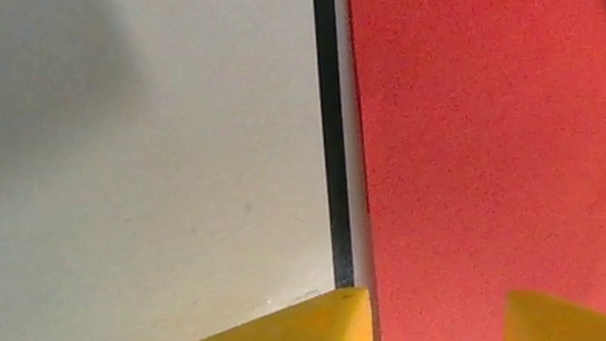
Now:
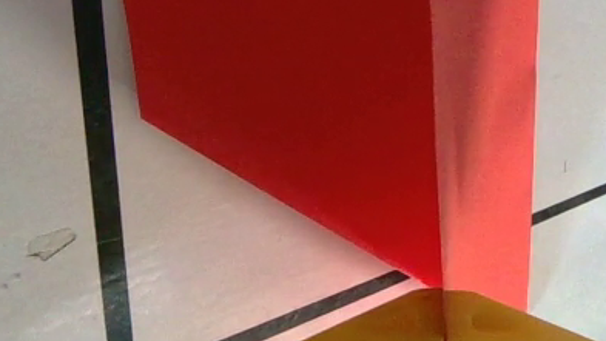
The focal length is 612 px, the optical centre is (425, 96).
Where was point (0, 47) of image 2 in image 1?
[267, 139]
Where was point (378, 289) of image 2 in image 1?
hidden
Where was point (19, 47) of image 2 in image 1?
[280, 137]
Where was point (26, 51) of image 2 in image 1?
[285, 141]
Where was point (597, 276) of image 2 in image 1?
out of view
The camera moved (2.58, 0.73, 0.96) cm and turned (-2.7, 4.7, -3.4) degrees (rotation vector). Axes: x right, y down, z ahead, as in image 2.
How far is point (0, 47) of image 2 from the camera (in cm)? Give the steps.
In image 1: (267, 139)
Lens distortion: small
Without the rotation = (267, 139) rotated by (2.7, -4.7, 3.4) degrees = (211, 100)
Shift in x = 211 − 0 = 211 px
Pixels from centre = 211 − 425 = -214 px
Depth = (focal length × move right − pixels from centre × move ahead) / shift = (612 × 2.58 − (-214) × 0.96) / 211 = (1578.96 − (-205.44)) / 211 = 1784.4 / 211 = 8.5 cm
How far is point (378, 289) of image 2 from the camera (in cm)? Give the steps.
In image 1: hidden, so can't triangulate
Depth by eye ≈ 14.1 cm
